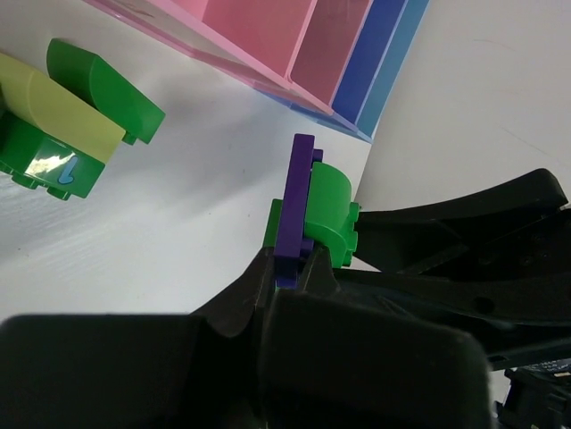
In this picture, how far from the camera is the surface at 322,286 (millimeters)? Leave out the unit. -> 101
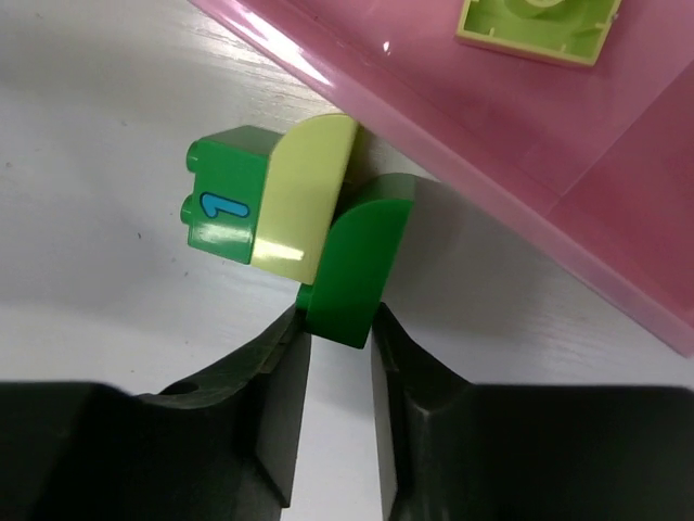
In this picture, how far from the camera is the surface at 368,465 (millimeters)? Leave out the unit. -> 184
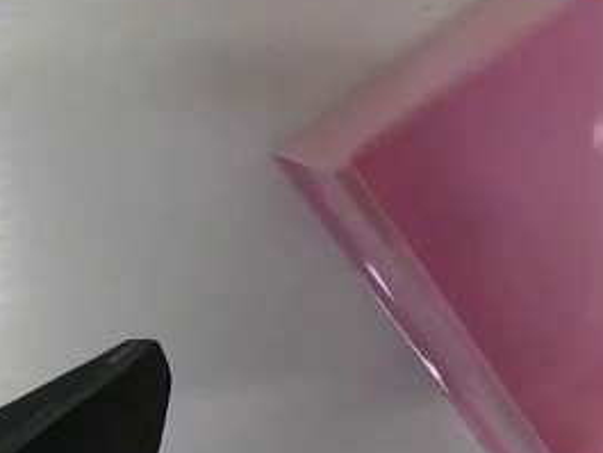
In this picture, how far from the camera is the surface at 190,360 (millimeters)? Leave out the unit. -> 249
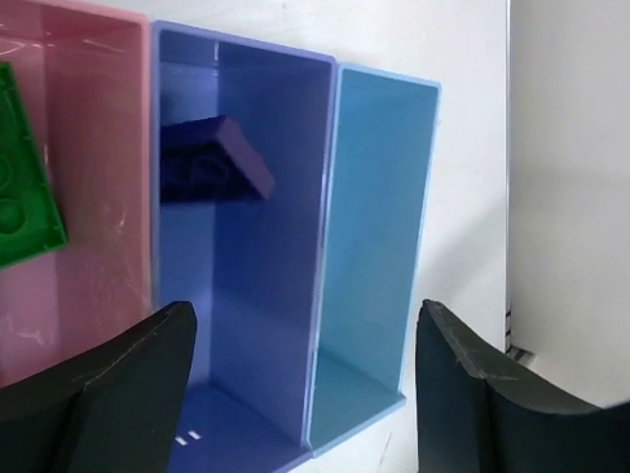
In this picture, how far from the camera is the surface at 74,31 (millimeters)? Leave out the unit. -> 147
